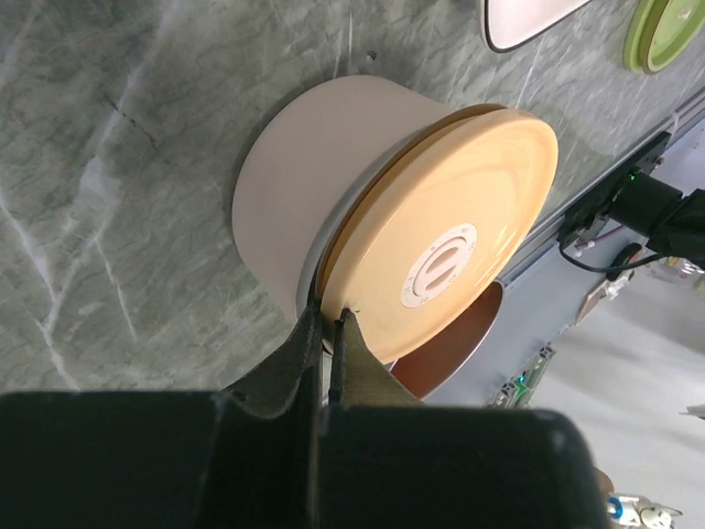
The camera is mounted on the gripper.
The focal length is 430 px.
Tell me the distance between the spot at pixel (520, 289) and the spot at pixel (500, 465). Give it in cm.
54.5

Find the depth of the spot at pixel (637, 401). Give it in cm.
119.3

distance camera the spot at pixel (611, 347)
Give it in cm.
120.9

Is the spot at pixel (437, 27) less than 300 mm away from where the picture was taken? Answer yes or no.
yes

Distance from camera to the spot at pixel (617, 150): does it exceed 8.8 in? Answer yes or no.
yes

